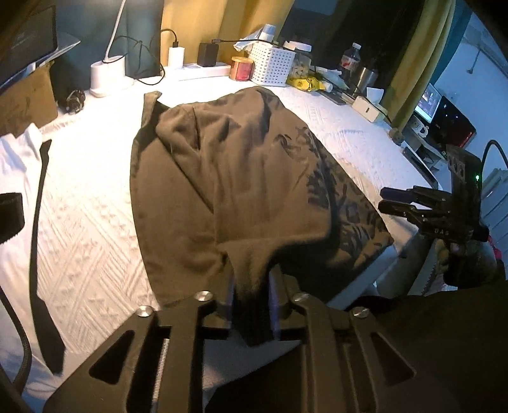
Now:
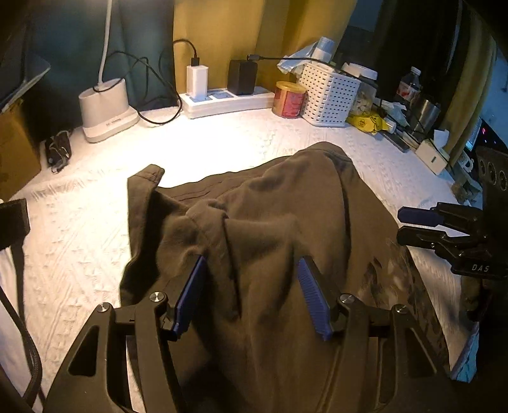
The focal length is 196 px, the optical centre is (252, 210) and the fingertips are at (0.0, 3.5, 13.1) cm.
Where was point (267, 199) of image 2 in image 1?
[217, 108]
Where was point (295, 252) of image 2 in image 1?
[230, 122]
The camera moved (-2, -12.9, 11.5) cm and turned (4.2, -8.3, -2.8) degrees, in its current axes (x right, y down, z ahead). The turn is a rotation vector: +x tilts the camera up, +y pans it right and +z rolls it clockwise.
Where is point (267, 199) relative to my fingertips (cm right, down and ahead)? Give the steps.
Same point in image 1: (217, 108)
Lens distortion: too large to triangulate
Estimated depth ≈ 17.1 cm
Right of the camera = (x - centre x) × depth / focal length = (267 - 252) × 17.1 / 196 = 1.3 cm
Down from the camera = (y - centre y) × depth / focal length = (199 - 210) × 17.1 / 196 = -1.0 cm
Offset = (right, down, depth) - fingertips = (1.3, -1.0, 17.1) - (0.0, 3.5, 13.1) = (1.3, -4.5, 4.0) cm
Is that point where the fingertips would close? no
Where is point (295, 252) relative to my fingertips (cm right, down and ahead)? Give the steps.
Same point in image 1: (230, 122)
Lens distortion: too large to triangulate
Estimated depth ≈ 13.5 cm
Right of the camera = (x - centre x) × depth / focal length = (295 - 252) × 13.5 / 196 = 3.0 cm
Down from the camera = (y - centre y) × depth / focal length = (252 - 210) × 13.5 / 196 = 2.9 cm
Offset = (right, down, depth) - fingertips = (3.0, 2.9, 13.5) - (0.0, 3.5, 13.1) = (3.0, -0.6, 0.4) cm
Is that point where the fingertips would close? maybe
